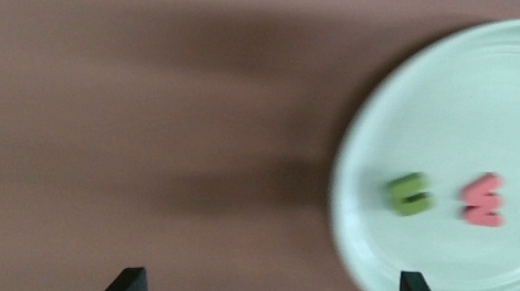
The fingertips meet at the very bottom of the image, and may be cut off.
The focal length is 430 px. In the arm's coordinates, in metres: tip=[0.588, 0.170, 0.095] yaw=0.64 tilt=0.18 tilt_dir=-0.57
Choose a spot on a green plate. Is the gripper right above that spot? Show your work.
Green plate: pixel (501, 111)
Spot straight below the gripper: (275, 178)
Offset right in the picture ≈ 0.134 m
Offset up in the picture ≈ 0.039 m
Picture right, in the arm's axes = (cos(yaw), sin(yaw)) = (cos(0.64), sin(0.64)) = (0.802, 0.597)
Picture up, in the arm's axes = (-sin(yaw), cos(yaw)) = (-0.597, 0.802)
Move = offset right × picture right + offset up × picture up = 0.134 × (0.802, 0.597) + 0.039 × (-0.597, 0.802) = (0.084, 0.111) m
New position = tip + move = (0.588, 0.170) + (0.084, 0.111) = (0.672, 0.281) m
Length of the move = √(0.084² + 0.111²) = 0.139 m
Lined up (within 0.02 m)? 0.139 ≥ 0.02, so no
